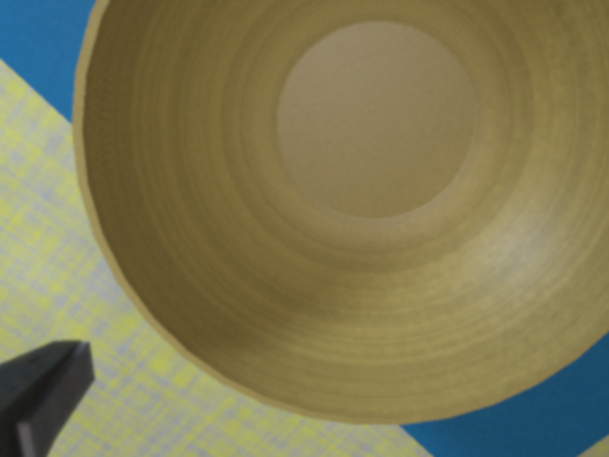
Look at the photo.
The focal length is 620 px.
Operator: how far away is the bowl near (390, 118) from the surface at (273, 37)
Use a full sentence.
Robot: Taking depth into account, the surface at (273, 37) and the bowl near (390, 118) are 5.6 cm apart.
Operator: How far is the surface at (385, 331) to the surface at (246, 215)? Use a full sentence.
Robot: The 3D distance between the surface at (385, 331) and the surface at (246, 215) comes to 7.4 cm.
Operator: Guess how far the bowl near (390, 118) is from the lens. Use a full sentence.
Robot: By my estimate, the bowl near (390, 118) is 24.9 cm from the camera.
Operator: How far is the surface at (13, 125) beyond the surface at (96, 183) as seen from the camera? Use a full sentence.
Robot: The range offset of the surface at (13, 125) beyond the surface at (96, 183) is 5.9 cm.
Operator: Please report the distance between the lens and the surface at (246, 215). Use a full sentence.
Robot: The distance from the camera to the surface at (246, 215) is 25.3 cm.
Operator: what is distance of the surface at (344, 204) to the camera
Use a full sentence.
Robot: The distance between the lens and the surface at (344, 204) is 26.2 cm.
